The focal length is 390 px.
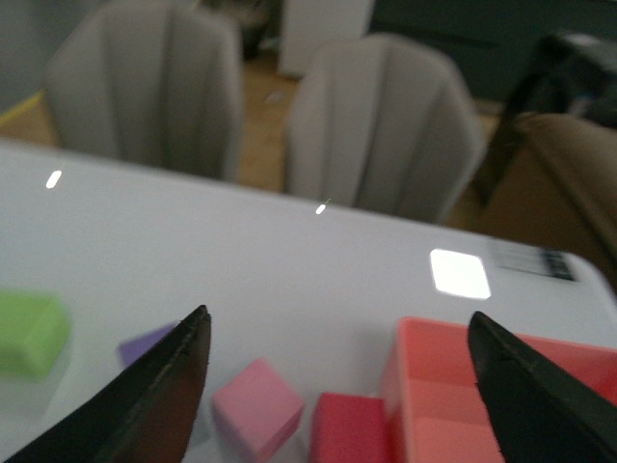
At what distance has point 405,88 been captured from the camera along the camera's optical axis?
2.955 feet

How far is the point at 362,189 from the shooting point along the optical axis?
3.219 ft

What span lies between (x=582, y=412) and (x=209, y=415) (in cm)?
40.4

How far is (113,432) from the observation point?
0.198 ft

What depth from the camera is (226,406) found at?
0.361 metres

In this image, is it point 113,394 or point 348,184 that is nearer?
point 113,394

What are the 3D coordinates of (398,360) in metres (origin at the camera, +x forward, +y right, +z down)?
(0.370, 0.087, 0.120)

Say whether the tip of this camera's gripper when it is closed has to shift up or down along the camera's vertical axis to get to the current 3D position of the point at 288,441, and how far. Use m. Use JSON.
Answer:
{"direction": "down", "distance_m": 0.187}

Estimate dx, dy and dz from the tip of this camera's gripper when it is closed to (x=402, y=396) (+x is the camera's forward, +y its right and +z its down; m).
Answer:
(0.243, 0.076, 0.122)

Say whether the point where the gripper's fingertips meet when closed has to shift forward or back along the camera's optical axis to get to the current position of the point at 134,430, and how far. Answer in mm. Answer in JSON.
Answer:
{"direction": "back", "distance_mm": 37}

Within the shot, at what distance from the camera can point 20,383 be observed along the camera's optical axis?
0.425 meters

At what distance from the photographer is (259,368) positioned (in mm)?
402

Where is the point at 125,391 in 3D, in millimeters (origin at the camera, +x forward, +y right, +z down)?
(69, -33, 28)

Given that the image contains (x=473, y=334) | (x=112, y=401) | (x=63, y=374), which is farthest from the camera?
(x=63, y=374)

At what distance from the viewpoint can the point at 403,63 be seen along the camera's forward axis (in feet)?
2.931

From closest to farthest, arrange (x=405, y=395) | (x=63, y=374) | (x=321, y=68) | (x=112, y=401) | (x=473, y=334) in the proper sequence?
(x=112, y=401) → (x=473, y=334) → (x=405, y=395) → (x=63, y=374) → (x=321, y=68)

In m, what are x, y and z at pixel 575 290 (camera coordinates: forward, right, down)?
(0.668, 0.468, 0.096)

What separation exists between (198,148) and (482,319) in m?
0.951

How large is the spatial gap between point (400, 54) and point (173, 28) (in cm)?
54.4

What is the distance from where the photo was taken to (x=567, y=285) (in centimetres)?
67.8

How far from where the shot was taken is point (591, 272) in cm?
72.0

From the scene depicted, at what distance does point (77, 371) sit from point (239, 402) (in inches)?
8.66

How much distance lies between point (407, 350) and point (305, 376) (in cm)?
13.4

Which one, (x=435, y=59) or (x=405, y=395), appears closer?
(x=405, y=395)

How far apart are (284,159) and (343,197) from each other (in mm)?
189

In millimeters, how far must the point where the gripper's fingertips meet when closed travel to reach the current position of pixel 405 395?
279

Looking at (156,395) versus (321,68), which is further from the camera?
(321,68)
